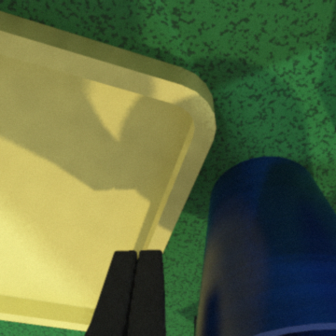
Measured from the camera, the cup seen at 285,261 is 0.104 metres away.
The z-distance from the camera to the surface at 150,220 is 0.174 metres.
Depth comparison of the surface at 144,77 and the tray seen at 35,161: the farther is the tray seen at 35,161.
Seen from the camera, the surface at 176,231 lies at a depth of 0.183 metres.
